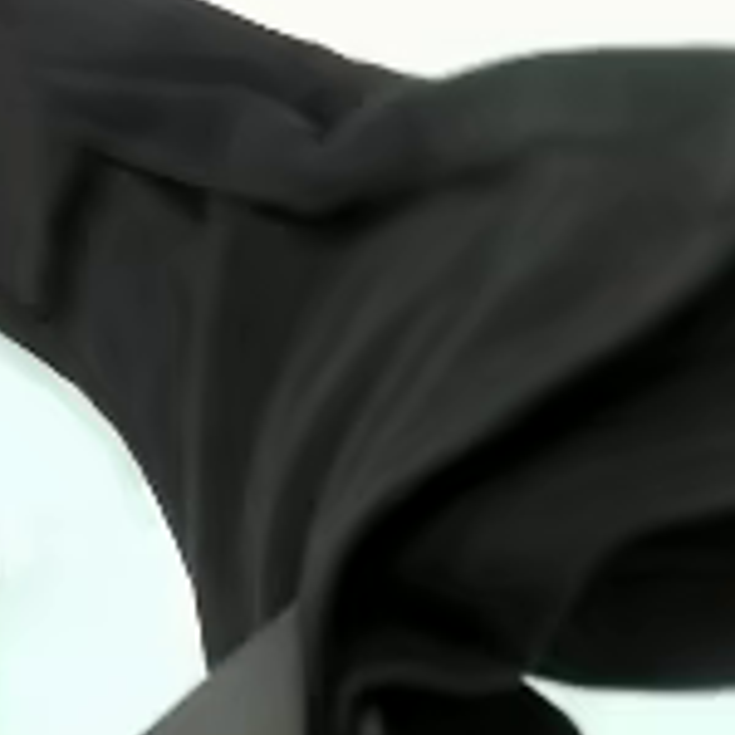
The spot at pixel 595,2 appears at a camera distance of 0.407 m.
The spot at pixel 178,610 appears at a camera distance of 0.504 m.
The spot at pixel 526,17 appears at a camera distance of 0.417 m.
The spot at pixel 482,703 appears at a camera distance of 0.145 m.
